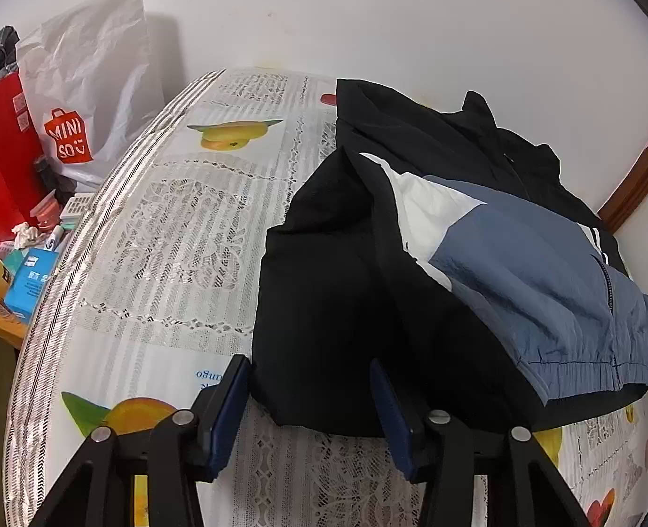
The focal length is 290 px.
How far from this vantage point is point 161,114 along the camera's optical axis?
0.24 meters

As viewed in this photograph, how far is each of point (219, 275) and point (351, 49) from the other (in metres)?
0.38

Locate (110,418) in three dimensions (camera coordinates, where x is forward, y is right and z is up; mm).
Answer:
(93, -99, -70)

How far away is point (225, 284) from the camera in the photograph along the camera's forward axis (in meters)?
0.15

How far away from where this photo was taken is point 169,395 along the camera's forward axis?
0.11 m

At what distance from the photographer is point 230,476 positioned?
0.10 m

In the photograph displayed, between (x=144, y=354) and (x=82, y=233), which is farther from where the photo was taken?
(x=82, y=233)

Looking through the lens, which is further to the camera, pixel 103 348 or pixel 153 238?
pixel 153 238

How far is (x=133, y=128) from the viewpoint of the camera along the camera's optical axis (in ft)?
1.03

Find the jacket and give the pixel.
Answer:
(432, 266)

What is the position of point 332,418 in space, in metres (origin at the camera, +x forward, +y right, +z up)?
(0.110, 0.004, -0.065)

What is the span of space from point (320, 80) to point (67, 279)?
0.39m

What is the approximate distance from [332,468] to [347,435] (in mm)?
19

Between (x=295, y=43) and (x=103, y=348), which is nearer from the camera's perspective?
(x=103, y=348)

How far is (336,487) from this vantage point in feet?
0.34

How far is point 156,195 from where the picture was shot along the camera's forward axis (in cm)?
17.5

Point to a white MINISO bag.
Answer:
(84, 97)

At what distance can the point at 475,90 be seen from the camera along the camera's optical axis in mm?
358

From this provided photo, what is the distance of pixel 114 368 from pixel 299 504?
109 mm
